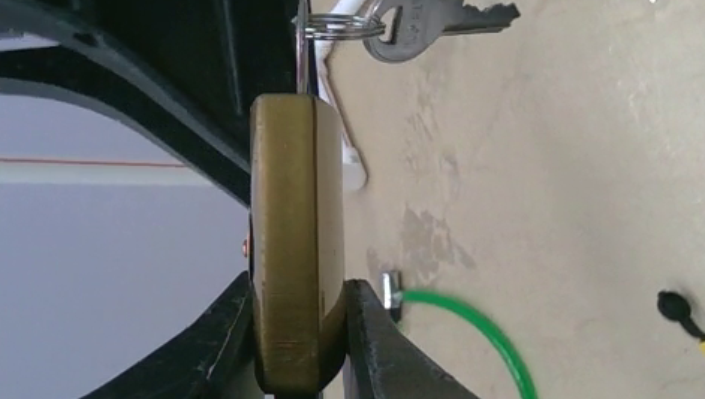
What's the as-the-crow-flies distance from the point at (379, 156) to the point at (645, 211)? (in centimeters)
33.2

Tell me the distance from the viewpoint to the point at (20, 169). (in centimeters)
54.1

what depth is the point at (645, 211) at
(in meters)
0.499

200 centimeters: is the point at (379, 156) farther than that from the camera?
no

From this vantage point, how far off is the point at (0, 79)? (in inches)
8.6

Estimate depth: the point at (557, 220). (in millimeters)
563

